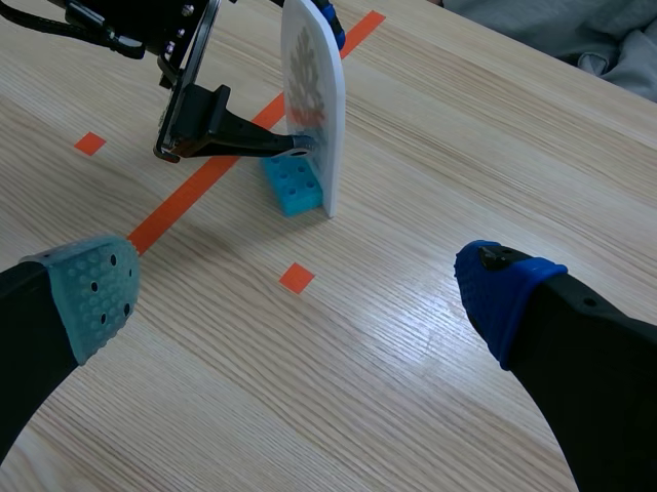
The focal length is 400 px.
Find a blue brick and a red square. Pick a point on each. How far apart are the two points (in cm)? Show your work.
Blue brick: pixel (295, 185), depth: about 32.3 cm
Red square: pixel (298, 277), depth: about 30.8 cm
Difference across the image: about 7.3 cm
Depth difference = 32.3 - 30.8 = 1.5 cm
Distance = sqrt(difference across the image^2 + depth difference^2) = sqrt(7.3^2 + 1.5^2) = 7.5 cm
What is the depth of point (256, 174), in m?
0.348
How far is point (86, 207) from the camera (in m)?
0.315
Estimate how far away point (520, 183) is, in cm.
37.5
